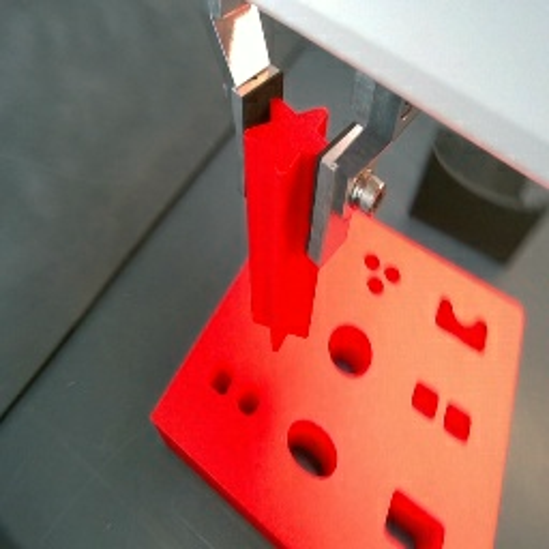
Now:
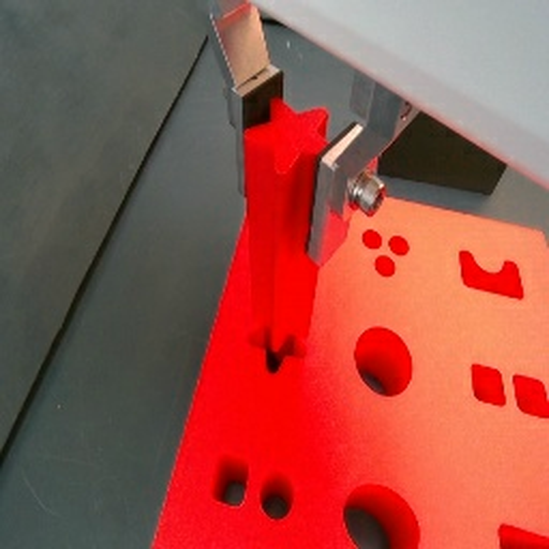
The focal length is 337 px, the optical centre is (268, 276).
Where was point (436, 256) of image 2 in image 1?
[420, 293]
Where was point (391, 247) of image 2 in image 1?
[385, 273]
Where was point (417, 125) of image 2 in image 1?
[445, 184]
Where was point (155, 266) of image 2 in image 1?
[211, 226]
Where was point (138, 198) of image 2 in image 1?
[211, 170]
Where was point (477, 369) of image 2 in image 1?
[420, 386]
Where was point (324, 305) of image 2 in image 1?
[319, 295]
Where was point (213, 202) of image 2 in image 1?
hidden
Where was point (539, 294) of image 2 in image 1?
[497, 355]
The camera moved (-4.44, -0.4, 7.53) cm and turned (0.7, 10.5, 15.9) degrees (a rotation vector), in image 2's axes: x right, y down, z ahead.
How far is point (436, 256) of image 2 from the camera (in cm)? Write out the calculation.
In image 1: (420, 293)
Lens distortion: small
With the camera's turn undone = (420, 293) rotated by (-0.7, -10.5, -15.9) degrees = (351, 264)
Parallax in x = 351 - 436 = -85 px
Pixels from centre = 351 - 268 = 83 px
Depth = (focal length · move right - pixels from centre · move ahead) / parallax = (337 · (-4.44) - 83 · 7.53) / (-85) = (-1496.28 - 624.99) / (-85) = -2121.27 / (-85) = 25.0 cm
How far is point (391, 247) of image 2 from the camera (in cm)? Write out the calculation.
In image 1: (385, 273)
Lens distortion: small, but non-square pixels can throw off triangulation
Depth ≈ 25.9 cm
